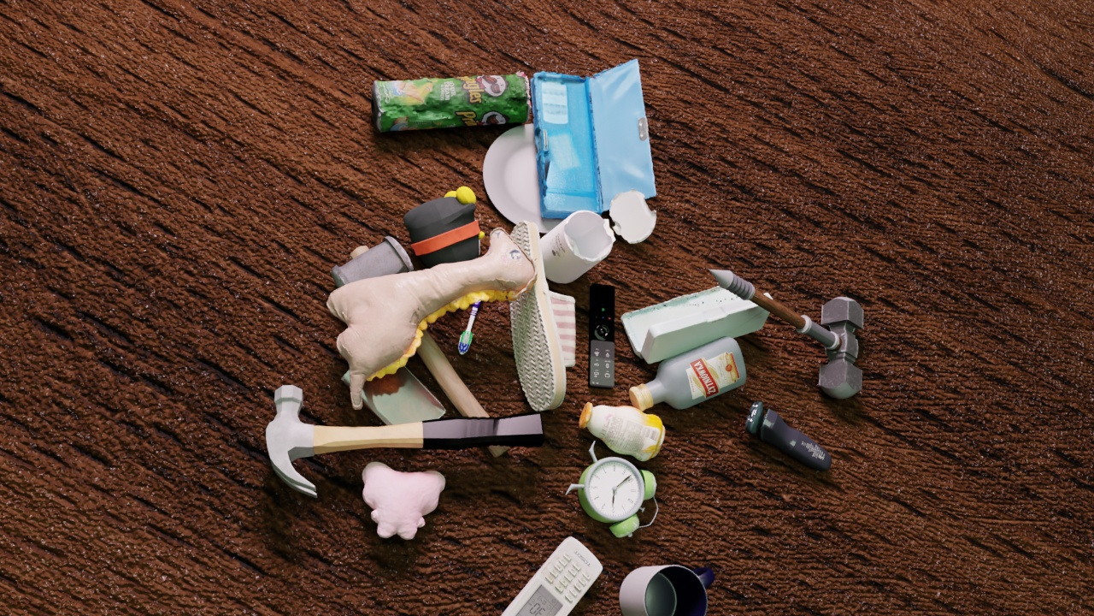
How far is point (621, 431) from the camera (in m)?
0.999
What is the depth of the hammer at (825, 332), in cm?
107.1
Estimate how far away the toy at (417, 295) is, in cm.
97.1
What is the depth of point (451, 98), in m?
1.090
